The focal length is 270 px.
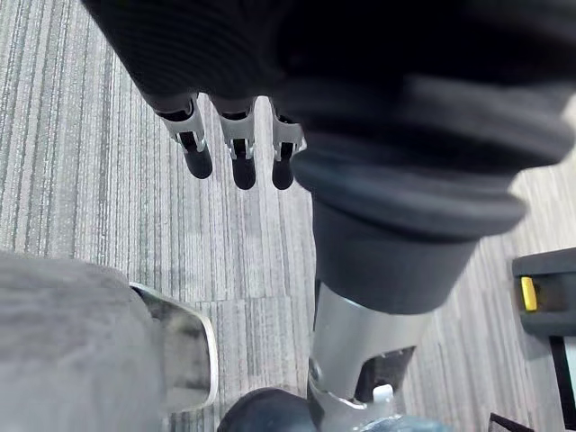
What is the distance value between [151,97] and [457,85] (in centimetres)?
8.4

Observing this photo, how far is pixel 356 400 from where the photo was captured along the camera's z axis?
9.6cm

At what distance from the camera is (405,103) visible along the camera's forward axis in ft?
0.181

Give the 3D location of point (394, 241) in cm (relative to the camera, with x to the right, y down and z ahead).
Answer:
(2.4, 0.4, 6.6)

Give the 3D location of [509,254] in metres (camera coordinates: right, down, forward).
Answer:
(0.750, 0.101, 0.944)

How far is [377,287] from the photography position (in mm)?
73

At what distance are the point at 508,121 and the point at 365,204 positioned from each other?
0.105 ft

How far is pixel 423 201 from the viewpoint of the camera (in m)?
0.062

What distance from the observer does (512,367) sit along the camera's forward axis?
2.695 feet

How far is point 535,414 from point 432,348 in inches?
21.59

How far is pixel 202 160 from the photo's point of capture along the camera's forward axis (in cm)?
16.3

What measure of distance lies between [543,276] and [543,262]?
54mm

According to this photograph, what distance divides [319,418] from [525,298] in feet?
3.834

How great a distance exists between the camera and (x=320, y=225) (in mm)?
74

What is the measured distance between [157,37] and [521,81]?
0.076m

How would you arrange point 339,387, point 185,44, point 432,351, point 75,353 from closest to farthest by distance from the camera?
point 185,44 → point 339,387 → point 75,353 → point 432,351

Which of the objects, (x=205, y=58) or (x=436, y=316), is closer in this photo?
(x=205, y=58)

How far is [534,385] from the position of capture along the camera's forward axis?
0.865 meters

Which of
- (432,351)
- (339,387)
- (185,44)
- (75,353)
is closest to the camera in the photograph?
(185,44)

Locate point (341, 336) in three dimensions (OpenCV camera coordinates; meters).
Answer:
(0.014, 0.034, 0.084)

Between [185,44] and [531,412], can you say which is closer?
[185,44]

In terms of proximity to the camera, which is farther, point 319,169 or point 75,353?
point 75,353

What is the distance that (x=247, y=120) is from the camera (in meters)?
0.132
